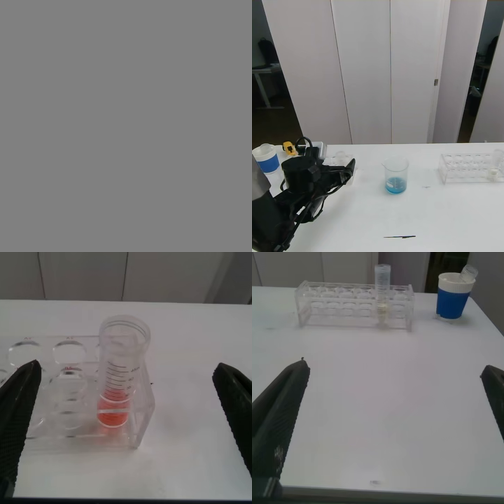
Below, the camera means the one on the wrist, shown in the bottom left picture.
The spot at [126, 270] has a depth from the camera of 1.034 meters.
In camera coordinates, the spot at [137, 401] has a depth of 0.172 meters.
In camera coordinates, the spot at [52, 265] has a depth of 0.996 meters.
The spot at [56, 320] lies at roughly 0.318 meters from the camera.
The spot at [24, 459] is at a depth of 0.192 meters.
